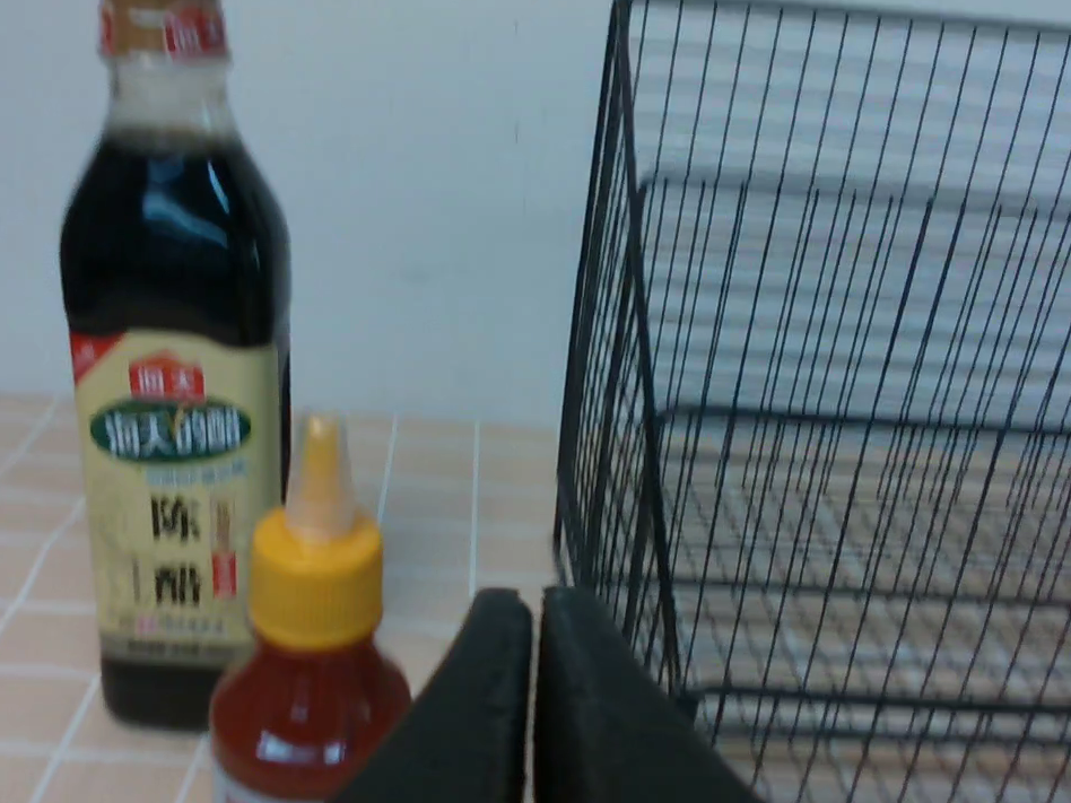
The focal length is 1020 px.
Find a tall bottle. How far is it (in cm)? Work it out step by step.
Position in the image: (174, 234)
Edges: (72, 360), (286, 358)
Apparent span = sqrt((286 - 72)**2 + (360 - 358)**2) = 214 px
True span ~ 6.3 cm
Depth = focal length * true span / apparent span = 1020 * 6.3 / 214 = 30.0 cm
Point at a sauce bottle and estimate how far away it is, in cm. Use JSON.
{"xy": [310, 705], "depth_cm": 24.3}
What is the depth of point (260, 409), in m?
0.323
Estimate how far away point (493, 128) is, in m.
0.539
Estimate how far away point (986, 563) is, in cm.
54.2
